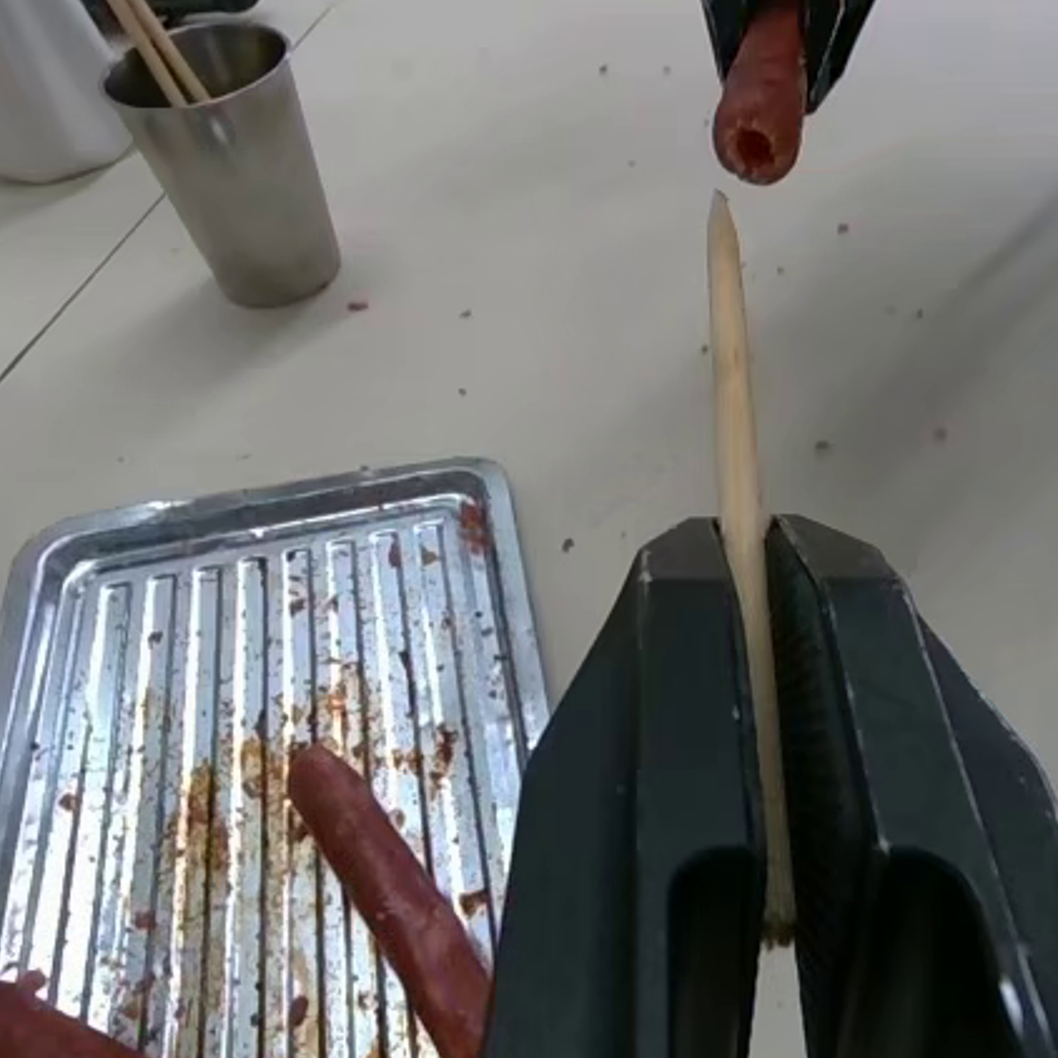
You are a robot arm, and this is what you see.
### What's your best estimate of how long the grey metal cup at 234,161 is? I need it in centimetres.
10 centimetres

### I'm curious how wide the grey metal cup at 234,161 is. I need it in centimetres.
5 centimetres

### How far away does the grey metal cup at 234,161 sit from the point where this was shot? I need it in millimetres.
349 millimetres

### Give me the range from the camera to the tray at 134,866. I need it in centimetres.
23 centimetres

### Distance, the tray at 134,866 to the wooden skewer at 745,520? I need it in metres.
0.21 metres

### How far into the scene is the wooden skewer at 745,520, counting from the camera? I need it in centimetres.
10 centimetres

